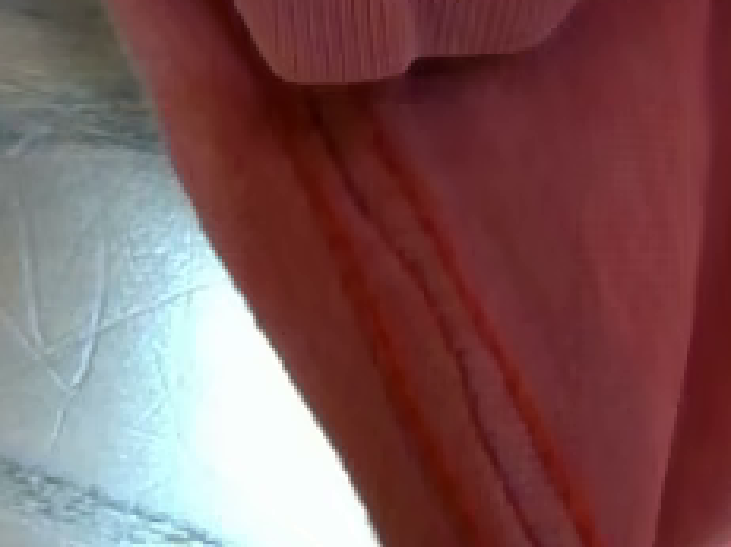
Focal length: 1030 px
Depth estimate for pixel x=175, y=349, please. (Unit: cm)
Approximately 13.0 centimetres.
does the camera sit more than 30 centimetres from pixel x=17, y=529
No.
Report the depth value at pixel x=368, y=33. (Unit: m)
Approximately 0.100 metres.
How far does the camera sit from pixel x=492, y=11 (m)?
Approximately 0.102 metres.
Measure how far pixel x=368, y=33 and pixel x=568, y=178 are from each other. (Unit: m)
Approximately 0.026 metres.
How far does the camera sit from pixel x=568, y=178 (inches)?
Approximately 4.3 inches.
